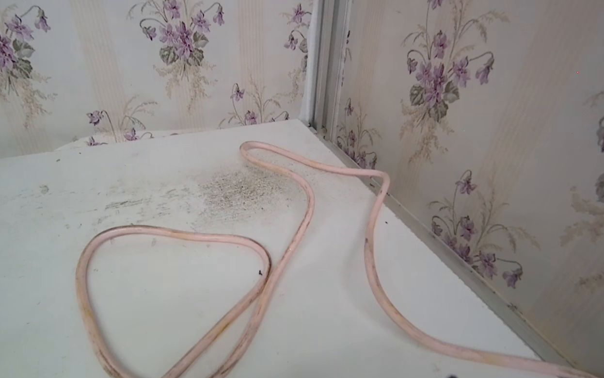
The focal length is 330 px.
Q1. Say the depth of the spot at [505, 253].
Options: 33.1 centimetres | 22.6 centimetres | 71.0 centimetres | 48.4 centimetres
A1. 33.1 centimetres

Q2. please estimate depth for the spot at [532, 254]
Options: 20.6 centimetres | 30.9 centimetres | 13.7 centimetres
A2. 30.9 centimetres

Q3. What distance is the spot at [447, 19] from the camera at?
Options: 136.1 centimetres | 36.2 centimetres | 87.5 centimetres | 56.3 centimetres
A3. 36.2 centimetres

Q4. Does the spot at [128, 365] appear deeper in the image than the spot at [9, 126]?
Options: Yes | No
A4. No

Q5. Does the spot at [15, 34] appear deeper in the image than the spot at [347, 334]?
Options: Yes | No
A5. Yes

